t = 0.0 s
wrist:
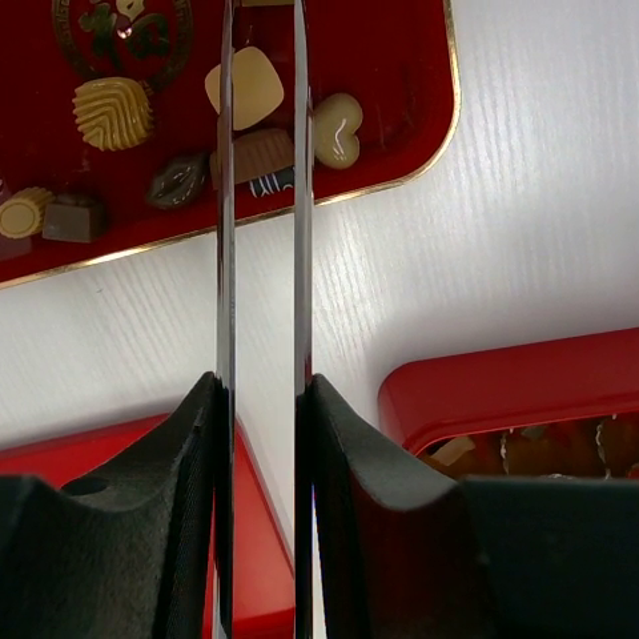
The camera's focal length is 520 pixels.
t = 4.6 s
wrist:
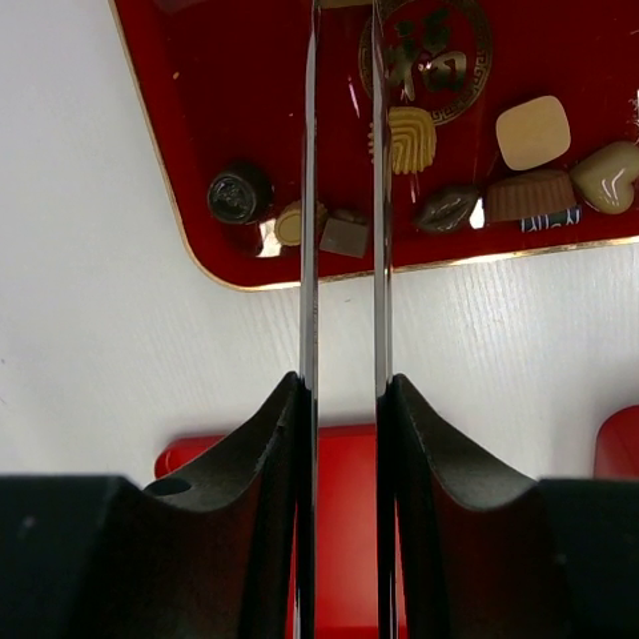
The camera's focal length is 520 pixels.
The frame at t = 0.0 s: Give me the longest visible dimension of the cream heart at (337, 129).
28mm, roughly.
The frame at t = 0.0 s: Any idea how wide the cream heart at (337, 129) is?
About 17mm across.
